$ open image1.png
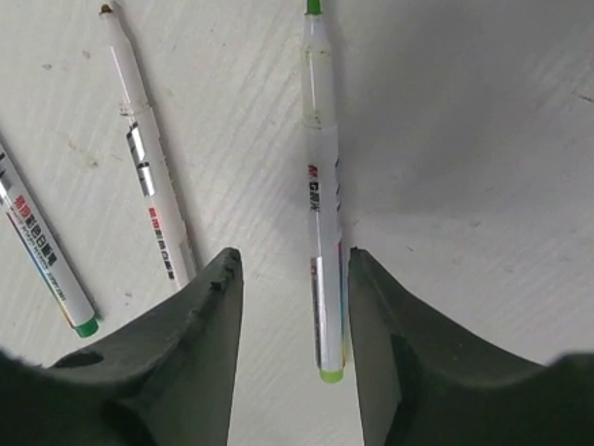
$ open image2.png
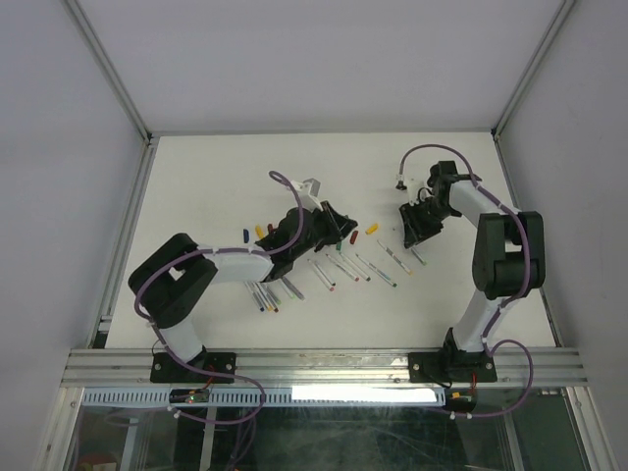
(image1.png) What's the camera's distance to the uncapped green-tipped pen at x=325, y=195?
157 mm
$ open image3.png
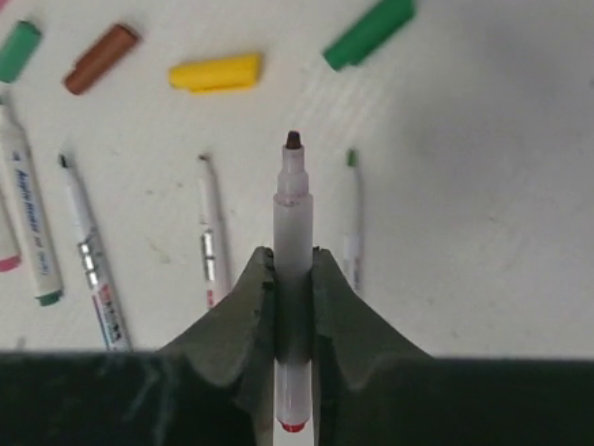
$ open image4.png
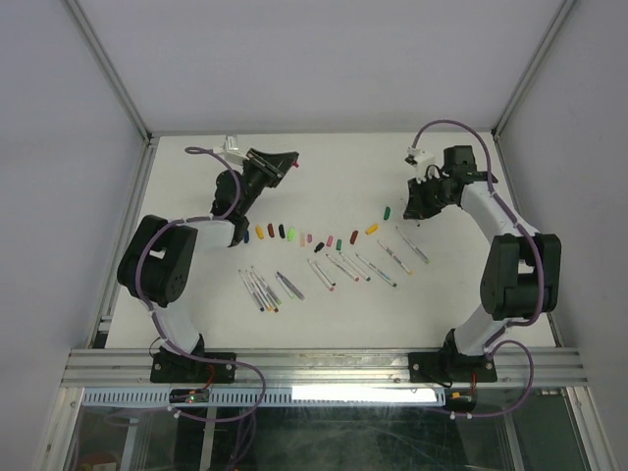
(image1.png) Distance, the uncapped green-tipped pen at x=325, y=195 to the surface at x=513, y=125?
55 mm
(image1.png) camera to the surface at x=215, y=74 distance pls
151 mm
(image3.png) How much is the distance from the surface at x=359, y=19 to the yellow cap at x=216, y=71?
64 mm
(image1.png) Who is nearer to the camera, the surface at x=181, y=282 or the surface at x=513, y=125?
The surface at x=513, y=125
